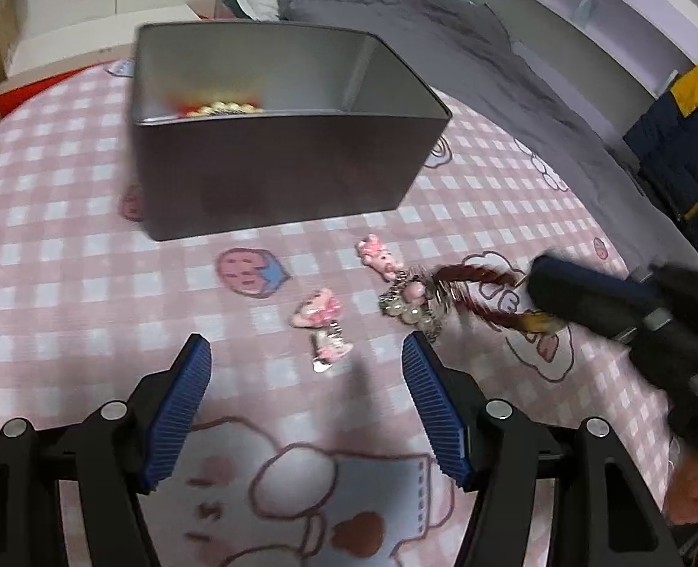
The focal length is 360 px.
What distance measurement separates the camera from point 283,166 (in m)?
0.141

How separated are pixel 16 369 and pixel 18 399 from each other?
0.013 meters

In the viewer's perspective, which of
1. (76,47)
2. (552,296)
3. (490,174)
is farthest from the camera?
(76,47)

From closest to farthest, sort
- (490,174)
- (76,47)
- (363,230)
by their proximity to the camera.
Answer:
(363,230) → (490,174) → (76,47)

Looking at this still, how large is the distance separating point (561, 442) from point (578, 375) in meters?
0.152

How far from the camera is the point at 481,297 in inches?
7.70

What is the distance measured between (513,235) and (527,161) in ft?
0.394

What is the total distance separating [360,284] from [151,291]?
0.310 feet

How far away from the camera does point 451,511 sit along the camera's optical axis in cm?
13.2

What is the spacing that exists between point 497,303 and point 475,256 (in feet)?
0.104

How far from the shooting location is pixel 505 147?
0.991 feet

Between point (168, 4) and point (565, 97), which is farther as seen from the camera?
point (565, 97)

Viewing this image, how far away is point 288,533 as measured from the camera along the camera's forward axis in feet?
0.361

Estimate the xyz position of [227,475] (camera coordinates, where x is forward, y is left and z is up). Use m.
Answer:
(0.114, 0.041, -0.071)

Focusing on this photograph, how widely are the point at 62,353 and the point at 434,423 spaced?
5.34 inches

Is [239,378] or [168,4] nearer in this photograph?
[239,378]

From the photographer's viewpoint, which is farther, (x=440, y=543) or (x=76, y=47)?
(x=76, y=47)

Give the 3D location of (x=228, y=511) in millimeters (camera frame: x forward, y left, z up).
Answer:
(107, 40, -83)

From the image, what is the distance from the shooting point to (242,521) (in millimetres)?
107

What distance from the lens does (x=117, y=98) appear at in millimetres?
182

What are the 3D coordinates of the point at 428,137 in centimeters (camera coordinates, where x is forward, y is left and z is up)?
(15.9, -3.9, 6.7)

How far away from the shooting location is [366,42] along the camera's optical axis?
19.0 cm

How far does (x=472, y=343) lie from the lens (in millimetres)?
178
